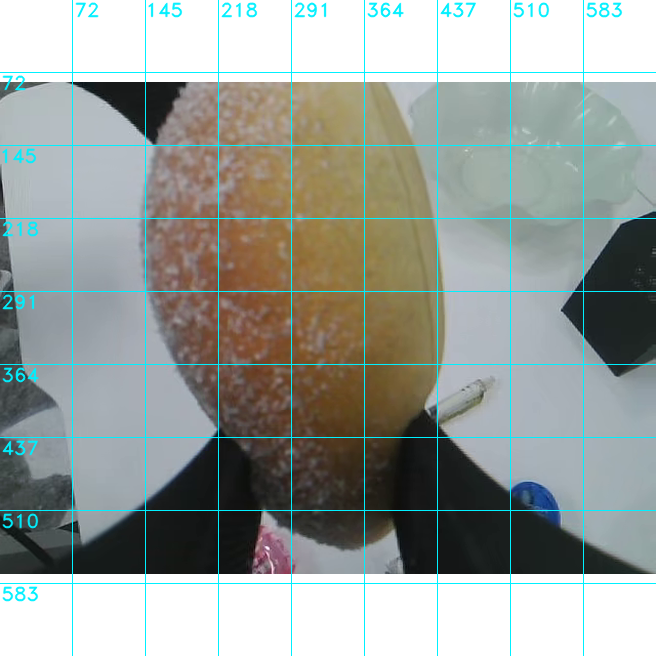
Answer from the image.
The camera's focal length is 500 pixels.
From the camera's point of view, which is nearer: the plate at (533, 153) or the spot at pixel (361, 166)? spot at pixel (361, 166)
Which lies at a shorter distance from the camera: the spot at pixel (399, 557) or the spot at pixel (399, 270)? spot at pixel (399, 270)
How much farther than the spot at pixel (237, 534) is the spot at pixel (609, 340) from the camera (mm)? 315
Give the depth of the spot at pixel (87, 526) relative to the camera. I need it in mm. 358
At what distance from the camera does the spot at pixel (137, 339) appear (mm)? 440
